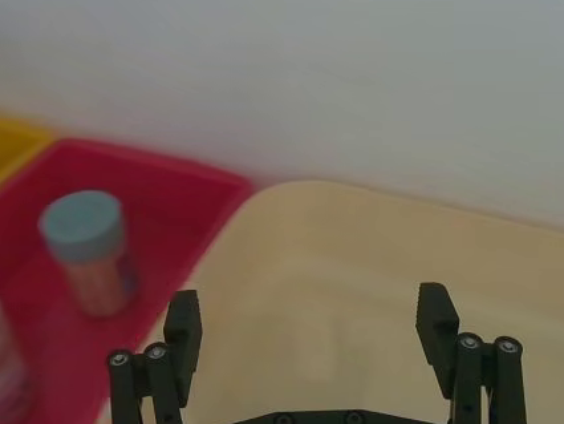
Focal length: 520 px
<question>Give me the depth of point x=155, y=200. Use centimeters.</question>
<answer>It's 44.0 centimeters away.</answer>
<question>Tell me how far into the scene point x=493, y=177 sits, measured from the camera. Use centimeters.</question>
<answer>34.9 centimeters from the camera.</answer>
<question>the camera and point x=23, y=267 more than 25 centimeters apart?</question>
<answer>yes</answer>
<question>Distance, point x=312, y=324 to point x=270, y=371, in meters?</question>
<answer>Looks like 0.046 meters.</answer>
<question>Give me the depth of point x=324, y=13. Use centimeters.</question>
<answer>It's 32.2 centimeters away.</answer>
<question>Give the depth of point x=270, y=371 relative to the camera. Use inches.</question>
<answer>I'd say 13.9 inches.</answer>
